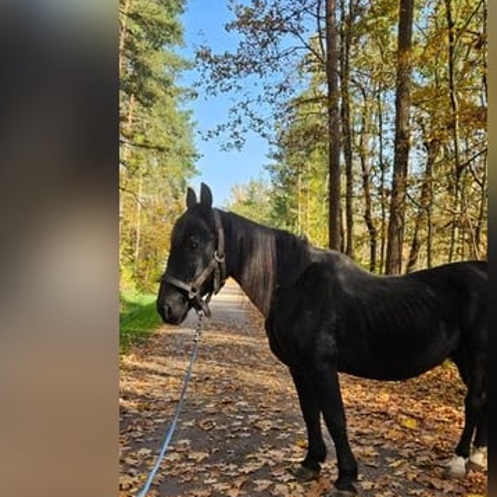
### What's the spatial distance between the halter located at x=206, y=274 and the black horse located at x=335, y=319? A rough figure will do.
~3 feet.

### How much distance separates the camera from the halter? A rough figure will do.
~12 feet.

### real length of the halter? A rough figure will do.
~2 feet.

